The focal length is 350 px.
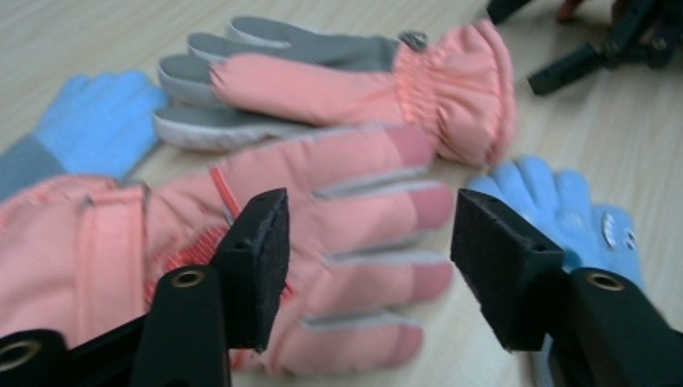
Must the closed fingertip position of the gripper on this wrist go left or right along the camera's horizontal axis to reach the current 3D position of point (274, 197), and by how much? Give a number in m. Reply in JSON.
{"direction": "left", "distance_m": 0.028}

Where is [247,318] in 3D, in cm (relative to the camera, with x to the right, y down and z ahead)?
(-1.9, 2.6, 7.2)

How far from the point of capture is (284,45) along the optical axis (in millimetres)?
229

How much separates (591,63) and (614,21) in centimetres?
3.4

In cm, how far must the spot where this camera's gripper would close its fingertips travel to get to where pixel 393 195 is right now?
5.0

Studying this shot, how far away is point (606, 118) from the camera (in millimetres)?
245

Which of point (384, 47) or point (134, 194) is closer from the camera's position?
point (134, 194)

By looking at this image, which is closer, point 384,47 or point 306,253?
point 306,253

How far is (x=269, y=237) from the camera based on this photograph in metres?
0.079

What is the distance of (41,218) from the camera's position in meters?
0.135

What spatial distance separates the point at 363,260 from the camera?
15.3 cm

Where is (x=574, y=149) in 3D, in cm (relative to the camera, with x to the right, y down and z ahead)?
(15.6, -2.9, 23.0)

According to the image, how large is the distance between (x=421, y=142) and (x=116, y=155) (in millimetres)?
180

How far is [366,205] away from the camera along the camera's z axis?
0.506ft

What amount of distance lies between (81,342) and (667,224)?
30.2 centimetres

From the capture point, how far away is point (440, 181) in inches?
8.41

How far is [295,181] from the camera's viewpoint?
0.493 feet

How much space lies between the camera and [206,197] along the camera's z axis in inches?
5.83

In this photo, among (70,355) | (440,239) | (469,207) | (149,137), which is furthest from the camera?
(149,137)

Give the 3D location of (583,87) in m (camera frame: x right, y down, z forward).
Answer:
(0.183, -0.079, 0.259)

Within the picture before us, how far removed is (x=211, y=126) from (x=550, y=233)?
0.632 ft

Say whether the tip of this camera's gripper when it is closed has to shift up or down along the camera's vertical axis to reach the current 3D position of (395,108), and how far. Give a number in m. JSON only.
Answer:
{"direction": "up", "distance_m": 0.052}

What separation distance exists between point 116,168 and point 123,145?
16 millimetres

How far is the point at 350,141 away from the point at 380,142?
0.048 feet

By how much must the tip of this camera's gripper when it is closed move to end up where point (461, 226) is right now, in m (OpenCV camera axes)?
(0.023, 0.003, -0.017)

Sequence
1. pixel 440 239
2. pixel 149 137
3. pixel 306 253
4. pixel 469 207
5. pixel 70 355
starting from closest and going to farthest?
1. pixel 70 355
2. pixel 469 207
3. pixel 306 253
4. pixel 440 239
5. pixel 149 137
